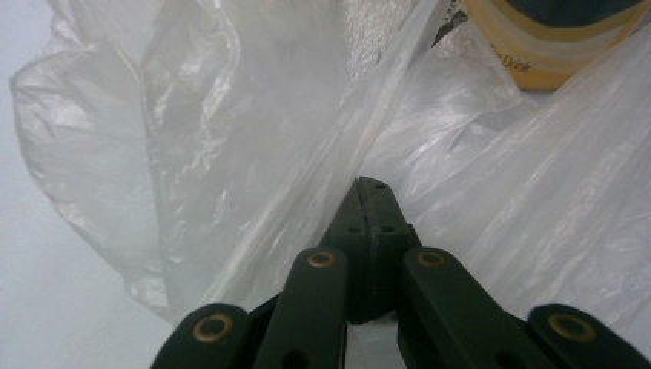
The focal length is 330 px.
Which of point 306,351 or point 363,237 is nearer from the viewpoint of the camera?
point 306,351

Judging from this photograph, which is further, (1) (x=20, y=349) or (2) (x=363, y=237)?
(1) (x=20, y=349)

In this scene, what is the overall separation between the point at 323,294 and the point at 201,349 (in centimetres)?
2.2

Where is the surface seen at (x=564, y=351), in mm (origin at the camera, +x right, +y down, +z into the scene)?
(37, 26, 51)

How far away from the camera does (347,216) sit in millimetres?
87

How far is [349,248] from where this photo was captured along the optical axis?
78mm

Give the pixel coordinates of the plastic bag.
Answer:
(254, 154)

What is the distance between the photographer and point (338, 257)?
0.070 meters

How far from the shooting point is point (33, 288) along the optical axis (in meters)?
0.130

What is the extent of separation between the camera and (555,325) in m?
0.055

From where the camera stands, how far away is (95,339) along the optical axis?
0.124 m

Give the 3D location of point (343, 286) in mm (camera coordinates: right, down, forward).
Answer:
(3, 19, 62)

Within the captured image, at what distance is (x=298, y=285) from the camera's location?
0.207 feet

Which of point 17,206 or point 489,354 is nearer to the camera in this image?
point 489,354

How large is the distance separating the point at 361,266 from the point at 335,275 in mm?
14

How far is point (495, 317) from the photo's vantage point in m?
0.054
